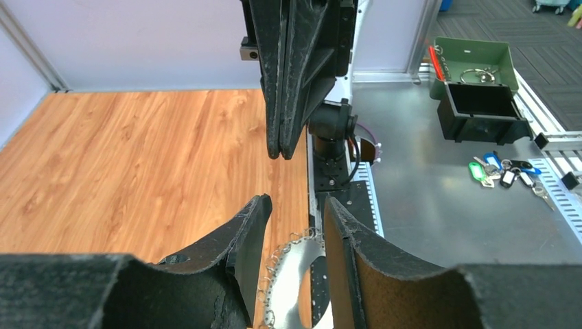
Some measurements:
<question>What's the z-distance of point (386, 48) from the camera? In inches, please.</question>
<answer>30.6 inches</answer>
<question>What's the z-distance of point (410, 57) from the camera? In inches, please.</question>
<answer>31.4 inches</answer>
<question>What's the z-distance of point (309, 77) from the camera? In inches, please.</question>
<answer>6.5 inches</answer>
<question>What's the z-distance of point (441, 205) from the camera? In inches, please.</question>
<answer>22.0 inches</answer>
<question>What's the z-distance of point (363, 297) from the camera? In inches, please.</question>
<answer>2.6 inches</answer>
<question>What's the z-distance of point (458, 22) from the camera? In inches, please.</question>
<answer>105.5 inches</answer>
